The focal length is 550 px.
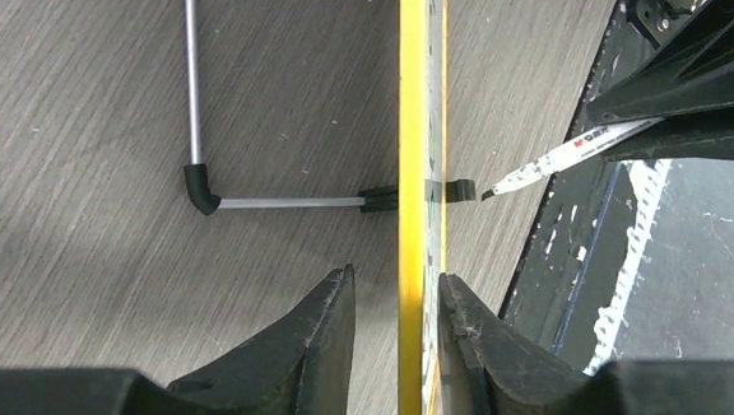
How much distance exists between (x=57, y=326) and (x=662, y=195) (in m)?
0.472

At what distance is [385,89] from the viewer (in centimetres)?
34.0

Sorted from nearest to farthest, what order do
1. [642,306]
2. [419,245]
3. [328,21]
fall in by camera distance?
[419,245]
[328,21]
[642,306]

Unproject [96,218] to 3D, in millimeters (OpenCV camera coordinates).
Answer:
(-124, 5, 260)

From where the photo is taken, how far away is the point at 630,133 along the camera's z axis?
0.220m

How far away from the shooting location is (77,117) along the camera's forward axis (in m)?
0.257

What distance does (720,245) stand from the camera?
1.760 feet

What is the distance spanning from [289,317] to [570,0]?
1.339 ft

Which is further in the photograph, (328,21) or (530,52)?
(530,52)

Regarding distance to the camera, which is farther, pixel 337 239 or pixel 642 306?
pixel 642 306

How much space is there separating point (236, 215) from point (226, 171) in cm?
2.4

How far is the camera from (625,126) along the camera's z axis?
219 mm

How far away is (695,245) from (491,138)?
0.279m

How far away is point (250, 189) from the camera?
0.297m

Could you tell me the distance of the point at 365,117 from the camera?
333 millimetres

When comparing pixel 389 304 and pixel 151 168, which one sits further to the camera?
pixel 389 304

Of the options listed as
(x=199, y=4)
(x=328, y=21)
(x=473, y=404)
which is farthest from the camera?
(x=328, y=21)

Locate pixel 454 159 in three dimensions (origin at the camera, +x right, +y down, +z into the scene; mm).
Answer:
(59, -32, 366)

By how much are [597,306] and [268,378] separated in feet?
1.363

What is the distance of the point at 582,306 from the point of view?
0.426m

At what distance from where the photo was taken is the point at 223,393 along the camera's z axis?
0.232ft

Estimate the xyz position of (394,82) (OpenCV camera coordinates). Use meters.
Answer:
(0.018, -0.078, 0.343)

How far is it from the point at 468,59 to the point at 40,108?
0.252 m
